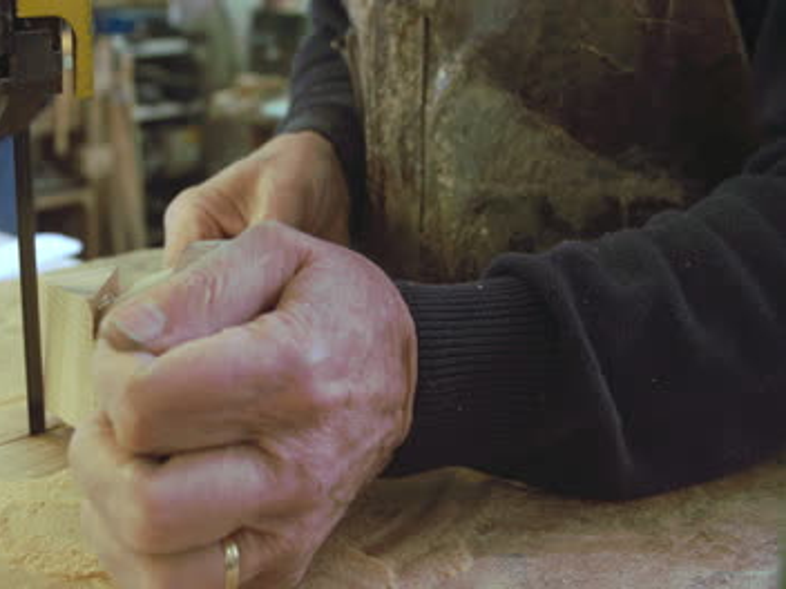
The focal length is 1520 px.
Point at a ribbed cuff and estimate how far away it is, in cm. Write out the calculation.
Location: (476, 375)
Opposite edges: (458, 465), (499, 277)
Apparent size = sqrt((499 - 458)^2 + (465 - 277)^2) = 192 px
Physical size ≈ 8.0 cm
Depth = focal length * physical size / apparent size = 1520 * 8.0 / 192 = 63.3 cm
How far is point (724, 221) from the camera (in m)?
0.66
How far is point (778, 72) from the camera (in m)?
0.70
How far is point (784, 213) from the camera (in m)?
0.66
